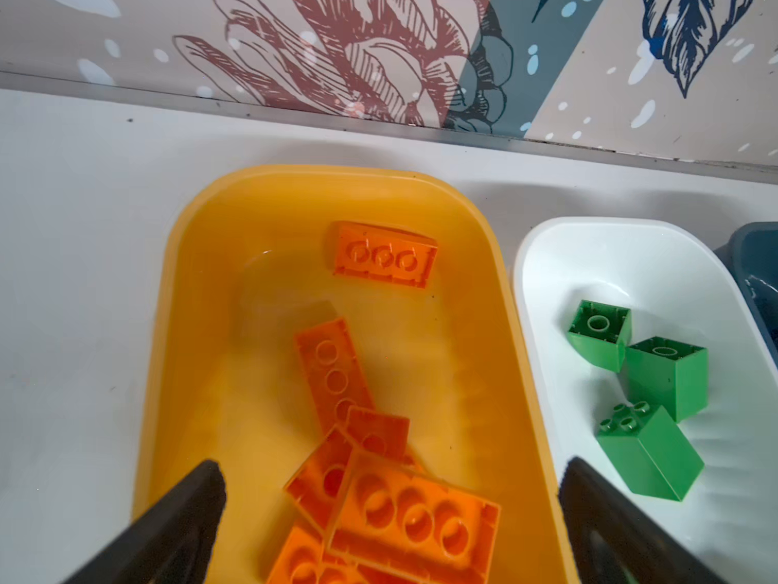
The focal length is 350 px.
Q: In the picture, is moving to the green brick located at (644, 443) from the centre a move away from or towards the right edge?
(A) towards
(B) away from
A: A
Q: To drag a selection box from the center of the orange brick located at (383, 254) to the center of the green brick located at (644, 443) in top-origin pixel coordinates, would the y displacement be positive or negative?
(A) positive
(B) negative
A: A
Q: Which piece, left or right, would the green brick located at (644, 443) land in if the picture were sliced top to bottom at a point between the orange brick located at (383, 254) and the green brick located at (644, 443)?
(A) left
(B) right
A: B
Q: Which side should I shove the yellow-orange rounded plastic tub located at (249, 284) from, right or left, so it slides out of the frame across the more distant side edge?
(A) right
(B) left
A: B
